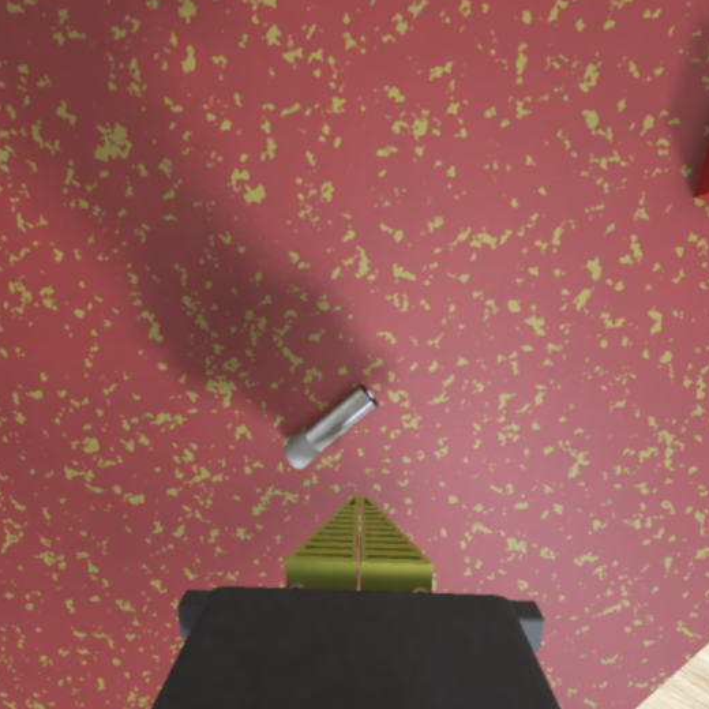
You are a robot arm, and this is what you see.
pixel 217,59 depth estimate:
0.13 meters
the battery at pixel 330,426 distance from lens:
0.15 meters
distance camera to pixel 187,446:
0.17 meters
